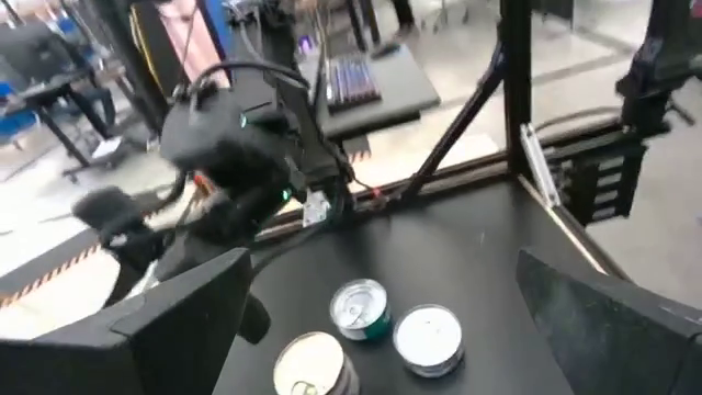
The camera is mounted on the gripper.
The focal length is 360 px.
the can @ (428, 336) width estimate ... 0.083 m
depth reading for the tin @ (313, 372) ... 0.410 m
